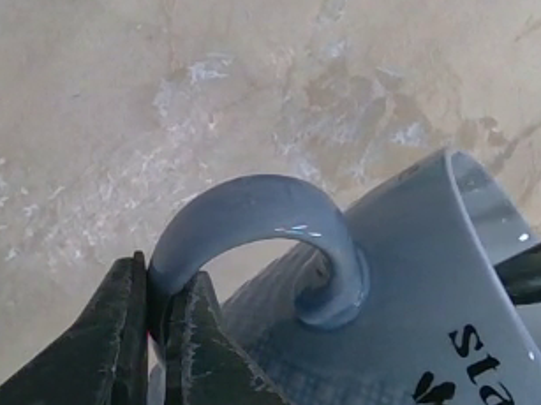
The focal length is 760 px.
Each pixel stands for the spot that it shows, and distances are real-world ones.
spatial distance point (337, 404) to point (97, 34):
23 centimeters
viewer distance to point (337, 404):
14 centimeters
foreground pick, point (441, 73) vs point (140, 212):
point (140, 212)
